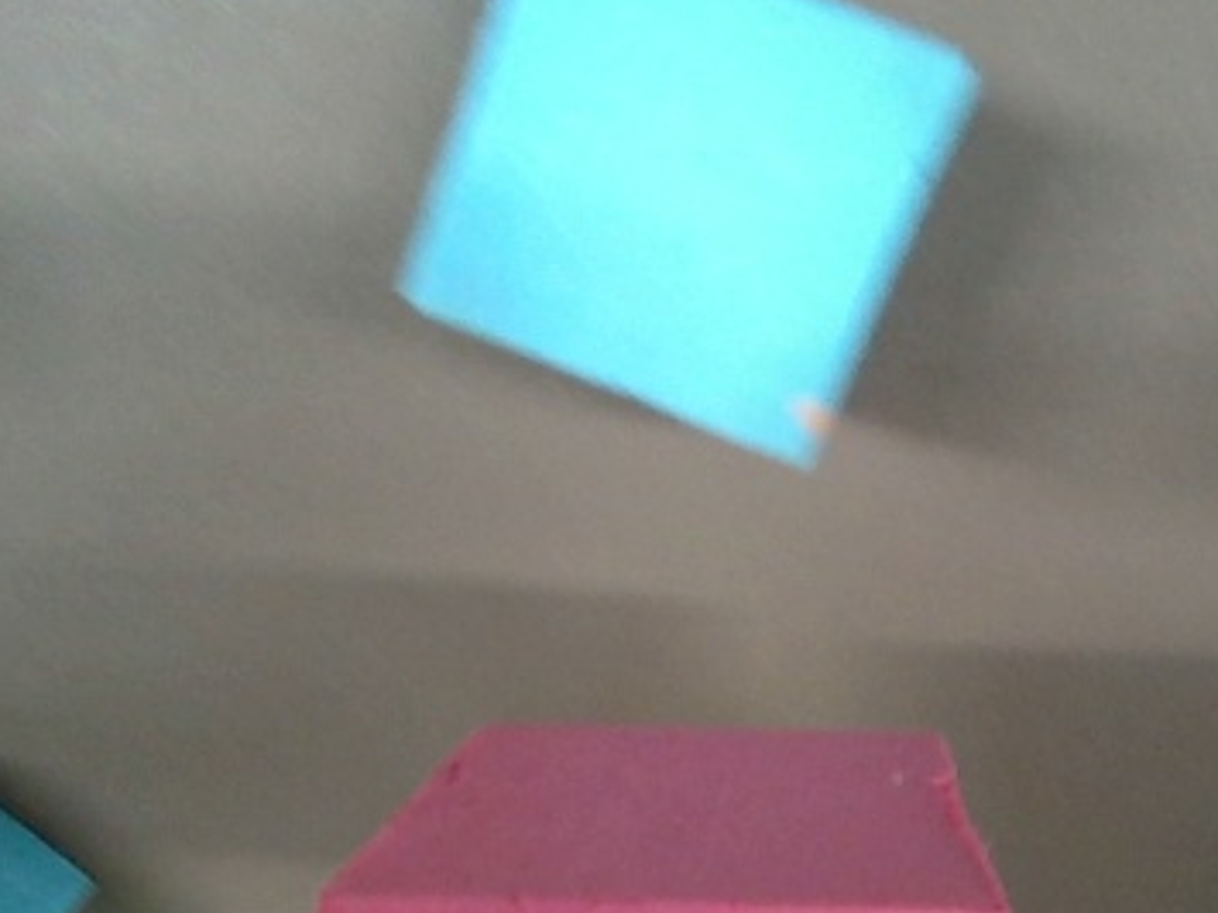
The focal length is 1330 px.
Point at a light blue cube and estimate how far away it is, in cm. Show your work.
Pixel: (698, 149)
Endpoints: (466, 85), (896, 268)
Size in pixels = sqrt((896 - 466)^2 + (268 - 85)^2) = 467 px
Real size ≈ 6.3 cm
Depth = focal length * real size / size in pixels = 1330 * 6.3 / 467 = 17.9 cm
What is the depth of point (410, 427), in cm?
25.0
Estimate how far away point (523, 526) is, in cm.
25.5
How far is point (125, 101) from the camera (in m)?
0.23
